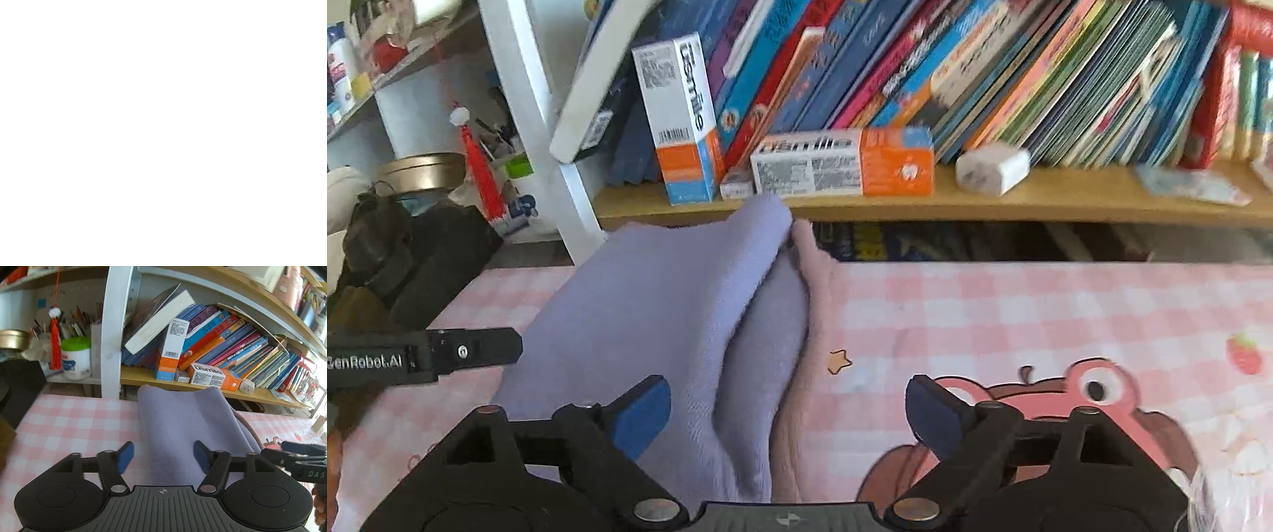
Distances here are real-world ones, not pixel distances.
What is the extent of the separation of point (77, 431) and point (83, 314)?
390 millimetres

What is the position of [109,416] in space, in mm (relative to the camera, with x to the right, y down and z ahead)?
(-104, 18, 278)

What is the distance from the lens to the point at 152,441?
0.615ft

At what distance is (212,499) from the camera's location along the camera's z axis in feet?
0.171

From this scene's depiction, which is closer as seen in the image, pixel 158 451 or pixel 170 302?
pixel 158 451

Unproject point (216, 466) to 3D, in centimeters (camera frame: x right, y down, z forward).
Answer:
(2.9, 3.3, 7.9)

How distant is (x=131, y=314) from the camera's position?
339 mm

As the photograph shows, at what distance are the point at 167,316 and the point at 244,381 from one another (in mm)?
296

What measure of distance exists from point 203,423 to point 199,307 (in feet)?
0.895

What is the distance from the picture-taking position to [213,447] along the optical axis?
0.203m

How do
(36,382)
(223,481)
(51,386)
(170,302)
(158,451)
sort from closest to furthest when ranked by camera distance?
(223,481) → (158,451) → (170,302) → (36,382) → (51,386)

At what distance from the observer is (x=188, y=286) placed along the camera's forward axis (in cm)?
39.8

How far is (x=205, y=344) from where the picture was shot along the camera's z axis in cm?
35.7

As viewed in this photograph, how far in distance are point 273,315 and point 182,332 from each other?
356 mm

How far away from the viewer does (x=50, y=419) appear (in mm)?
235

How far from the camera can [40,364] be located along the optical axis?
32.3 cm

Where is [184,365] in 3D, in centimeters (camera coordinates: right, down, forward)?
(5.1, -10.2, 36.7)

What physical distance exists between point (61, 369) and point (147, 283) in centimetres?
38.8

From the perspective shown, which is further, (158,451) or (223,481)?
(158,451)

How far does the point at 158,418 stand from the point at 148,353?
200 millimetres

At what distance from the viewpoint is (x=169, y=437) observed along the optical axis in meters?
0.192

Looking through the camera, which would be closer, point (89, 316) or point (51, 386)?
point (51, 386)

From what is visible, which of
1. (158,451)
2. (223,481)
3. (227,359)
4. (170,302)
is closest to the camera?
(223,481)
